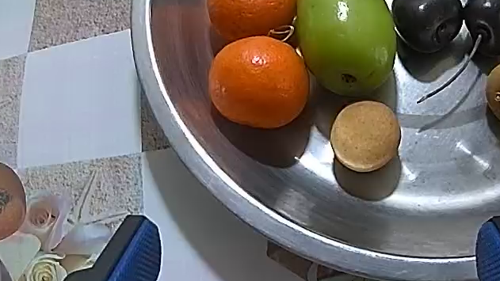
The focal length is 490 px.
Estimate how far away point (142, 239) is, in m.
0.102
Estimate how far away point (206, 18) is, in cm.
20.5
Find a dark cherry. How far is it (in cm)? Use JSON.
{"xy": [425, 12], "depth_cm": 18.2}
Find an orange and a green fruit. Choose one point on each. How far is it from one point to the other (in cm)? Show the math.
Orange: at (257, 83), depth ≈ 16.9 cm
Green fruit: at (345, 30), depth ≈ 16.9 cm
Gap in the image plane ≈ 3.6 cm
Depth gap = 16.9 − 16.9 = 0.0 cm
Total distance = √(gap in the image plane² + depth gap²) = √(3.6² + 0.0²) = 3.6 cm
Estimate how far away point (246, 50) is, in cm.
17.1
